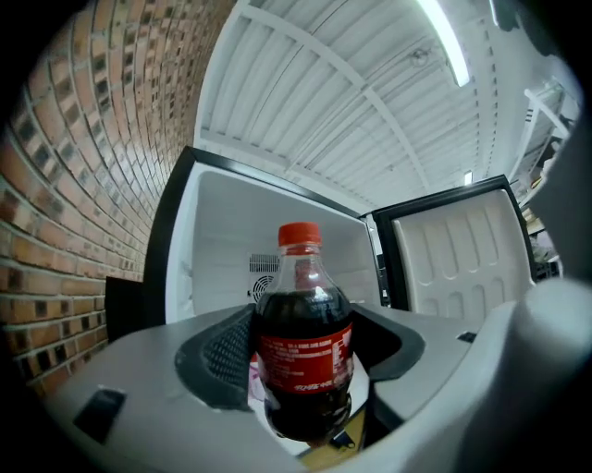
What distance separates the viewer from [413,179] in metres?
2.402

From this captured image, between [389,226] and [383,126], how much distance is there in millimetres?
2028

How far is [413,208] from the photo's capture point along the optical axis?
0.272m

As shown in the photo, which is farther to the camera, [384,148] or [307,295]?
[384,148]

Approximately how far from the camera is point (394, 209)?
0.295 m

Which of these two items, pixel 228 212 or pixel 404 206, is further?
pixel 404 206

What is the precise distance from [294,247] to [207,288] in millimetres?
273

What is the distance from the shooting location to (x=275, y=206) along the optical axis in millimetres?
223

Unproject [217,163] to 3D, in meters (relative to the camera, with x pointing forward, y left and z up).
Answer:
(0.144, 0.096, 0.086)

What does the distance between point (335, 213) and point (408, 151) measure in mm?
2603

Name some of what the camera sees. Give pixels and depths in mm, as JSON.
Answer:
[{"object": "cola bottle", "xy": [306, 343], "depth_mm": 74}]

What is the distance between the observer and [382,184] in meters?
2.641

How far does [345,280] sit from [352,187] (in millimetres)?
2856

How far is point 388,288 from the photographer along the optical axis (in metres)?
0.276

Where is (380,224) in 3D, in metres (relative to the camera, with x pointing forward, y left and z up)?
(0.309, -0.201, 0.025)

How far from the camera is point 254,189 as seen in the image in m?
0.179

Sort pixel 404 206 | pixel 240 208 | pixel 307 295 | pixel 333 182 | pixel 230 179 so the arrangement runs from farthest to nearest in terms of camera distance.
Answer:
1. pixel 333 182
2. pixel 404 206
3. pixel 240 208
4. pixel 230 179
5. pixel 307 295

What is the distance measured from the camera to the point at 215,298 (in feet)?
0.863
